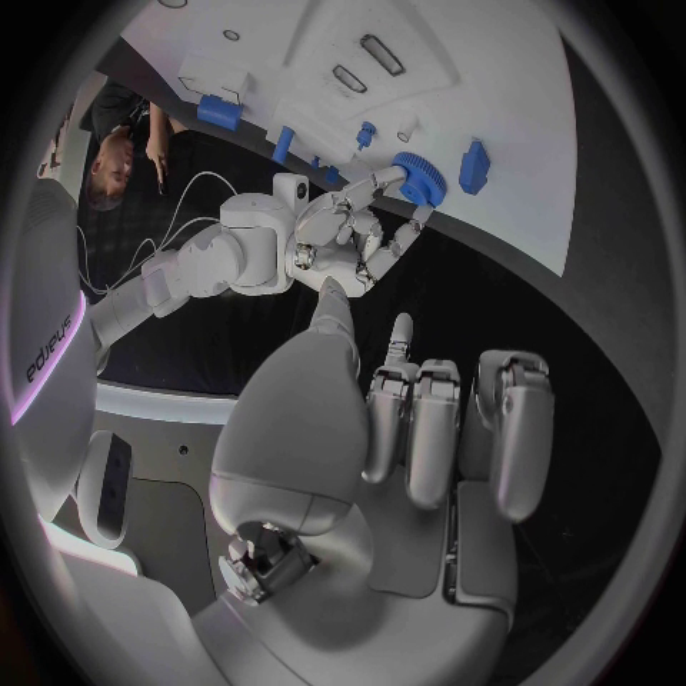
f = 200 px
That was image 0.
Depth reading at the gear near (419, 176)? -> Approx. 14.6cm
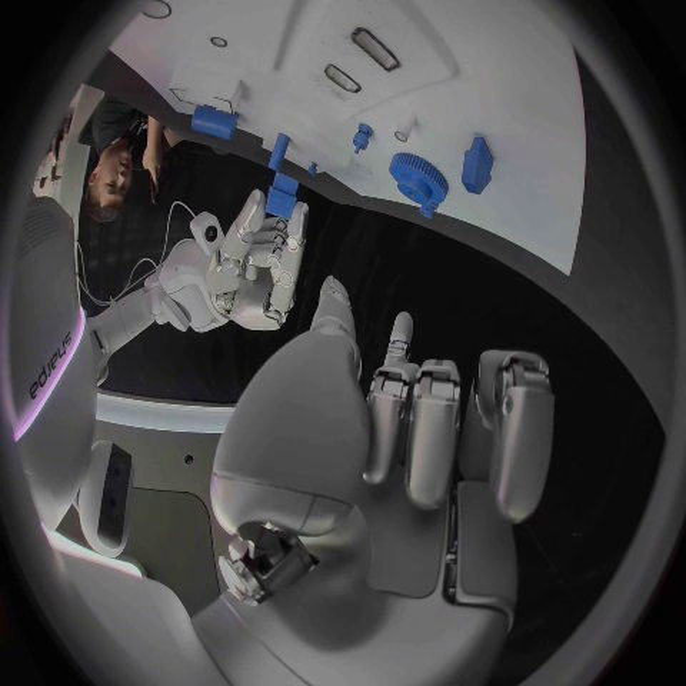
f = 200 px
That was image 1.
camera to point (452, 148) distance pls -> Approx. 9.7cm
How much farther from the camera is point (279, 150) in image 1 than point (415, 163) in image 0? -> 4.1cm
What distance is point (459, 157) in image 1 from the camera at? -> Approx. 10.1cm
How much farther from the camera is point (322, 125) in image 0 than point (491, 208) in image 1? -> 3.5cm
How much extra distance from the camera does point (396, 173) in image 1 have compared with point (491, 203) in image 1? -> Approx. 2.9cm
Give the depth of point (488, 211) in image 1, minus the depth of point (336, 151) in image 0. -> -5.7cm
